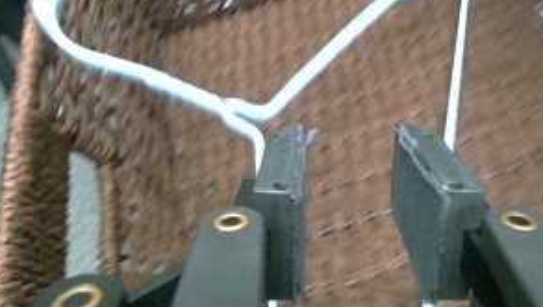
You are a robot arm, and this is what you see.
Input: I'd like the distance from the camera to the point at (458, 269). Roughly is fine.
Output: ~0.08m
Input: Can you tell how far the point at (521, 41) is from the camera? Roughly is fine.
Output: ~0.23m
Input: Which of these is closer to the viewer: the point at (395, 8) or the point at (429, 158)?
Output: the point at (429, 158)
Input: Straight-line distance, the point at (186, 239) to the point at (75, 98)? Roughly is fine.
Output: ~0.10m
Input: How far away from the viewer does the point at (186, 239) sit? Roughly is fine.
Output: ~0.24m
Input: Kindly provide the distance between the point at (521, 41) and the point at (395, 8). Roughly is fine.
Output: ~0.08m
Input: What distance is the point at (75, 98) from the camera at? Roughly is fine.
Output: ~0.17m
